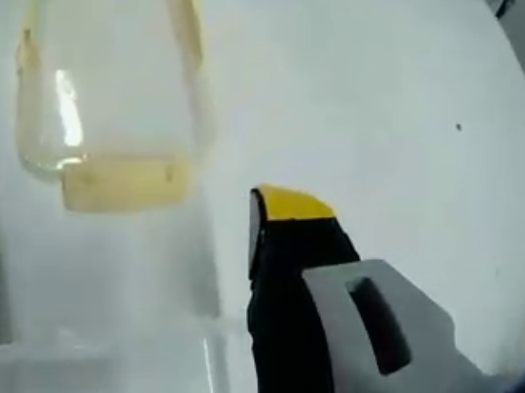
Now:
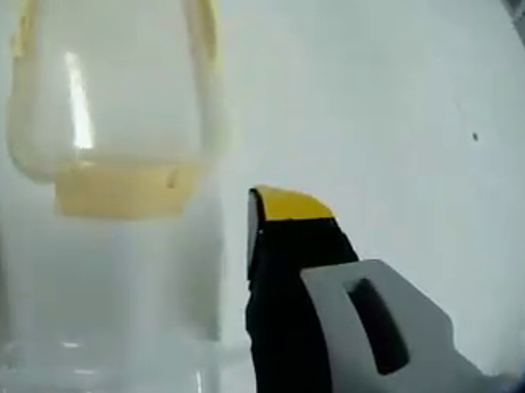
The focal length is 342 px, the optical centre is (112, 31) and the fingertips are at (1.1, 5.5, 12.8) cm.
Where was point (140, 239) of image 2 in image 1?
[143, 229]
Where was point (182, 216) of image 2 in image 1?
[181, 206]
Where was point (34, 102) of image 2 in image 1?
[40, 109]
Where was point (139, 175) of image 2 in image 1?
[139, 171]
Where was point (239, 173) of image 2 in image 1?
[231, 167]
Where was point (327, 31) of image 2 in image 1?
[309, 36]
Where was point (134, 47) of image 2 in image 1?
[126, 56]
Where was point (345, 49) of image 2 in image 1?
[327, 52]
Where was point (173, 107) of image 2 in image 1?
[165, 109]
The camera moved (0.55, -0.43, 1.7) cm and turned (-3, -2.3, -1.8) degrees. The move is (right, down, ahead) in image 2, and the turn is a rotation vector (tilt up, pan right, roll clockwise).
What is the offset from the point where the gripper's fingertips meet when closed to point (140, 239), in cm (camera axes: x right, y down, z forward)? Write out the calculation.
In image 1: (143, 229)
Lens distortion: too large to triangulate
Estimated depth ≈ 13.6 cm
Right of the camera ≈ 1.3 cm
Down from the camera ≈ 9.6 cm
From the fingertips = (right, down, depth) - fingertips = (1.3, 9.6, 13.6) - (1.1, 5.5, 12.8) = (0.2, 4.1, 0.8) cm
Between the fingers? no
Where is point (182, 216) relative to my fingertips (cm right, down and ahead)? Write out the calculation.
In image 1: (181, 206)
Lens distortion: noticeable, but triangulation still works here
With the camera's turn undone = (181, 206) rotated by (3, 2.3, 1.8) degrees = (188, 188)
Shift in y = 188 - 216 = -28 px
Pixels from centre = 188 - 31 = 157 px
Depth = (focal length * move down - pixels from centre * move ahead) / shift = (342 * (-0.43) - 157 * 1.7) / (-28) = (-147.06 - 266.9) / (-28) = -413.96 / (-28) = 14.8 cm
Right of the camera ≈ 3.4 cm
Down from the camera ≈ 9.1 cm
From the fingertips = (right, down, depth) - fingertips = (3.4, 9.1, 14.8) - (1.1, 5.5, 12.8) = (2.3, 3.6, 2.0) cm
Between the fingers? no
